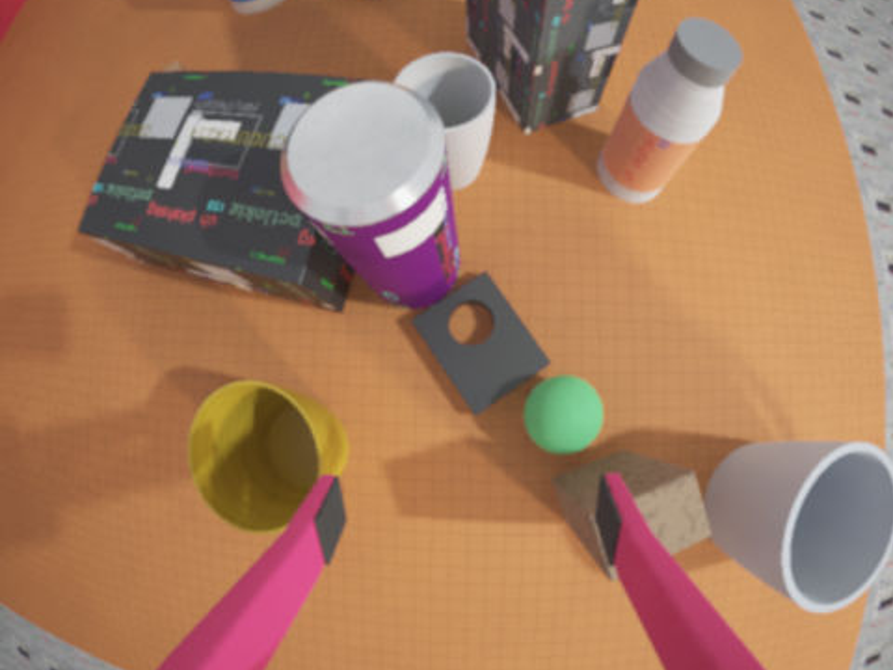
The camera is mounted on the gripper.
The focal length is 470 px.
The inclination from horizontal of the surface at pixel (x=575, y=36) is 90 degrees.
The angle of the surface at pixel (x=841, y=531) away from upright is 3 degrees.
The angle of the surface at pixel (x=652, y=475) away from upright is 0 degrees.
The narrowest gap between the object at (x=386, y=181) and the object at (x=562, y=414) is 69 millimeters.
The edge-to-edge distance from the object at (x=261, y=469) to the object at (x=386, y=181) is 59 millimeters.
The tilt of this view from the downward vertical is 9 degrees.
